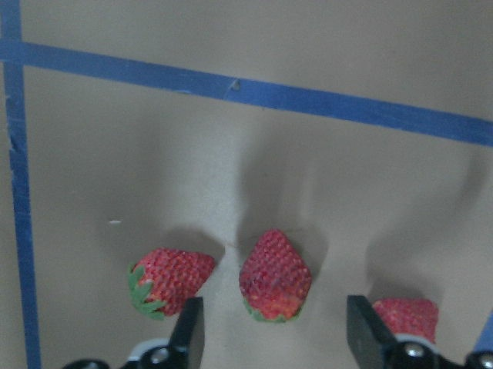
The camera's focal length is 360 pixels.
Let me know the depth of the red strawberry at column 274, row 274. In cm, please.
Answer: 14.7 centimeters.
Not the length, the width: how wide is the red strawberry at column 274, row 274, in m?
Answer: 0.030 meters.
